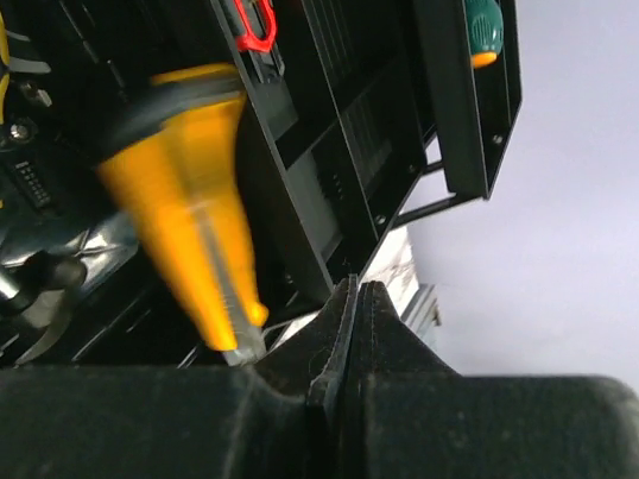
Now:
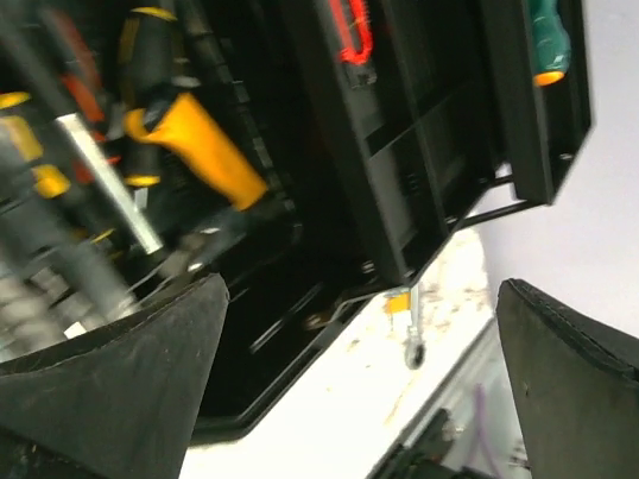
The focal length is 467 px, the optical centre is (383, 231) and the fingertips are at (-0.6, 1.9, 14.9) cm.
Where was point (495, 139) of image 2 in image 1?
[423, 118]
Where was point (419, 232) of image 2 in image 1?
[346, 237]
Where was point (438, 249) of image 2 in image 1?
[369, 255]
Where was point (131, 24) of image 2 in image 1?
out of view
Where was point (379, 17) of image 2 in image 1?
out of view
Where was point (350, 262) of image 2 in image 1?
[266, 268]
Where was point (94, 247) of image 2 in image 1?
out of view
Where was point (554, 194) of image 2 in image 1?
[489, 185]
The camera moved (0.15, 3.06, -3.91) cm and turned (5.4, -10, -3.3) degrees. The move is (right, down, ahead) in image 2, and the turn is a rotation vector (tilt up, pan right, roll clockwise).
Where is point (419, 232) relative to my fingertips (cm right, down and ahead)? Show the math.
In image 1: (346, 237)
Lens distortion: small
Corrected for the turn = (346, 237) rotated by (-5.4, 10, 3.3) degrees = (426, 282)
Shift in y = 282 − 232 = 50 px
Pixels from centre = 282 − 231 = 51 px
Depth = (focal length × move down − pixels from centre × move ahead) ÷ shift = (467 × 3.06 − 51 × (-3.91)) ÷ 50 = (1429.02 − (-199.41)) ÷ 50 = 1628.43 ÷ 50 = 32.6 cm
Right of the camera = (x − centre x) × depth ÷ focal length = (419 − 383) × 32.6 ÷ 467 = 2.5 cm
Down from the camera = (y − centre y) × depth ÷ focal length = (232 − 231) × 32.6 ÷ 467 = 0.1 cm
Offset = (right, down, depth) − fingertips = (2.5, 0.1, 32.6) − (-0.6, 1.9, 14.9) = (3.1, -1.8, 17.7) cm
Would closing now pinch that exact spot? no
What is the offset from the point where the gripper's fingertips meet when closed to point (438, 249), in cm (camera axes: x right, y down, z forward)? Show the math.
In image 1: (369, 255)
Lens distortion: small
Corrected for the turn = (369, 255) rotated by (-5.4, 10, 3.3) degrees = (449, 302)
Shift in y = 302 − 249 = 53 px
Pixels from centre = 302 − 231 = 71 px
Depth = (focal length × move down − pixels from centre × move ahead) ÷ shift = (467 × 3.06 − 71 × (-3.91)) ÷ 53 = (1429.02 − (-277.61)) ÷ 53 = 1706.63 ÷ 53 = 32.2 cm
Right of the camera = (x − centre x) × depth ÷ focal length = (438 − 383) × 32.2 ÷ 467 = 3.8 cm
Down from the camera = (y − centre y) × depth ÷ focal length = (249 − 231) × 32.2 ÷ 467 = 1.2 cm
Offset = (right, down, depth) − fingertips = (3.8, 1.2, 32.2) − (-0.6, 1.9, 14.9) = (4.4, -0.7, 17.3) cm
Would closing now pinch that exact spot? no
